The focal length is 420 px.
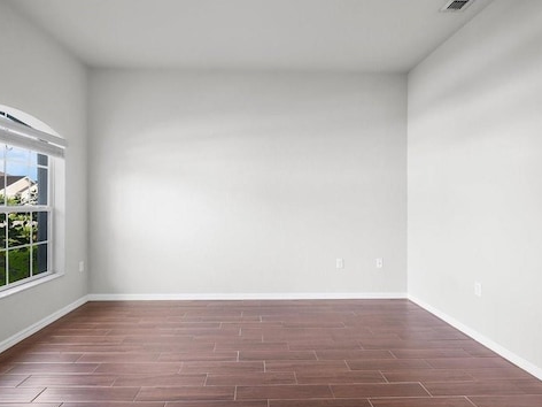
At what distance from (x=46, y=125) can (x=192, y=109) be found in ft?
5.35

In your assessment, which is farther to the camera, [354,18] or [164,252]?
[164,252]

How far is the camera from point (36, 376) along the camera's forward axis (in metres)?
2.73

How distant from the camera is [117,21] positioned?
12.1 ft

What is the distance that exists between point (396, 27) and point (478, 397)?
308 cm

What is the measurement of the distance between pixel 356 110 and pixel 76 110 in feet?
10.5

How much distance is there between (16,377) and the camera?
2696 millimetres

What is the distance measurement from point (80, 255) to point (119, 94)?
1918mm

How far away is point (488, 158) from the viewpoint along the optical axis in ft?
11.3

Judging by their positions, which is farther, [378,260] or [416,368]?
[378,260]

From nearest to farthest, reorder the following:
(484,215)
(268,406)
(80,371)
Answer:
(268,406) → (80,371) → (484,215)

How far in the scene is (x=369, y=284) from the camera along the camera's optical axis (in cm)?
511

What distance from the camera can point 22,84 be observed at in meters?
3.48

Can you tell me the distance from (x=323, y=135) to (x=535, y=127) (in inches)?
99.0

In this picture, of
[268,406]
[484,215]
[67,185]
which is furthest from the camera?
[67,185]

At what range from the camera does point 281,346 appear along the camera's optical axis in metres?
3.35

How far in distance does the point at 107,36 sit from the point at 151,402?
3.30m

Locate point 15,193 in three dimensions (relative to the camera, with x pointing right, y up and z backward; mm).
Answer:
(-2279, 87, -3718)

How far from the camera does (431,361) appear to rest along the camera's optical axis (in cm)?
306

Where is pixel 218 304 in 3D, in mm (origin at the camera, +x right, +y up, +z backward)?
(-595, -1143, -4775)

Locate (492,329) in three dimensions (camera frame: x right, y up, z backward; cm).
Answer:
(174, -99, -336)

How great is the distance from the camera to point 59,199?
4336mm

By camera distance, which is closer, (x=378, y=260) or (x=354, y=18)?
(x=354, y=18)
